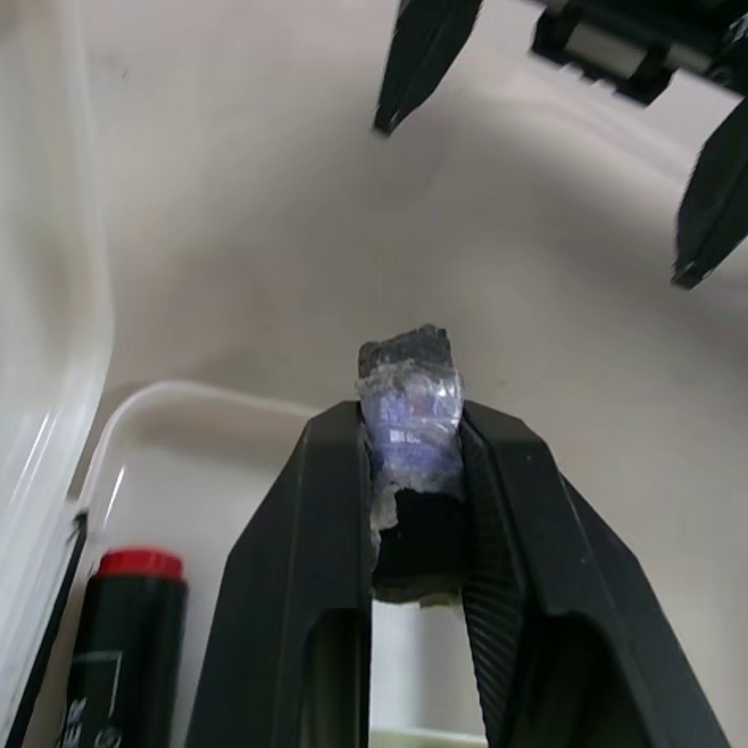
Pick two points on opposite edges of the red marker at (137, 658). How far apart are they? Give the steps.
True span ≈ 1.9 cm
Endpoints: (73, 650), (177, 663)
Span in the image = √((177 - 73)² + (663 - 650)²) = 105 px
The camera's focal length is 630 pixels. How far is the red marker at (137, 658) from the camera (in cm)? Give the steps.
Depth = focal length · true span / span in the image = 630 · 1.9 / 105 = 11.4 cm
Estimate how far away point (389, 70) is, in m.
0.146
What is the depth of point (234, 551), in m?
0.068
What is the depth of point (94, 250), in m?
0.154
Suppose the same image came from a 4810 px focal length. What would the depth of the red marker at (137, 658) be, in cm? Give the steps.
Depth = focal length · true span / span in the image = 4810 · 1.9 / 105 = 87.0 cm
